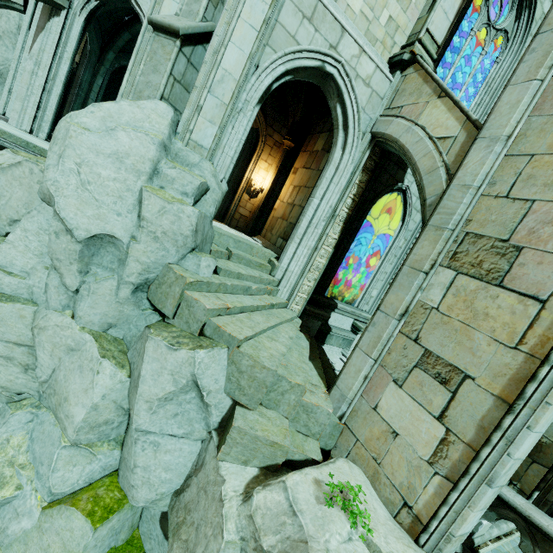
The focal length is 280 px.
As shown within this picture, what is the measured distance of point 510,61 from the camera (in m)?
9.04

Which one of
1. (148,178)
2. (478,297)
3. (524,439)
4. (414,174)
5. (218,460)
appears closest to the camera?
(524,439)

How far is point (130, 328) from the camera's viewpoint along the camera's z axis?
5.64 meters

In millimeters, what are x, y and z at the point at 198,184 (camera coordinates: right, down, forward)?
(-1528, -1798, 5402)

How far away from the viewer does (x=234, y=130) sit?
19.9 feet

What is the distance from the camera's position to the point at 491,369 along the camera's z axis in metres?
3.74

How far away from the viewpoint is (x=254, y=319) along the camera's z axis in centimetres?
600

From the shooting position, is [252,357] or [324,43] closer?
[252,357]

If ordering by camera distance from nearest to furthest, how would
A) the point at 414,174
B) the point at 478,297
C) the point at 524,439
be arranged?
the point at 524,439 < the point at 478,297 < the point at 414,174

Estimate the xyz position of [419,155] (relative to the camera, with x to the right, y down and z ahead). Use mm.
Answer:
(3024, -2567, 5848)

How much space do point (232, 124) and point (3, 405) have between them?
795 cm

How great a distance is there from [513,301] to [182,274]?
5.18 metres

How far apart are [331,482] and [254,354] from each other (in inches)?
87.0

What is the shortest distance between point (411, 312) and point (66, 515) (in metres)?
7.51

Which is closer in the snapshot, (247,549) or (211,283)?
(247,549)

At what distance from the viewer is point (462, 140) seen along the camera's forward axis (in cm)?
518

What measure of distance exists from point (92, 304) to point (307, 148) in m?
9.98

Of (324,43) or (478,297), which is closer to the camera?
(478,297)

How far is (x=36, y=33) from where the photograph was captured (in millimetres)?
9234

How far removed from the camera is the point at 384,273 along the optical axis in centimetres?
1023

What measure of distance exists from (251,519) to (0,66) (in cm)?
2502

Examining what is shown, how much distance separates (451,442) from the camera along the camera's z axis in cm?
384

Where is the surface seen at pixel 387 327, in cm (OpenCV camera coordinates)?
(205, 93, 511)
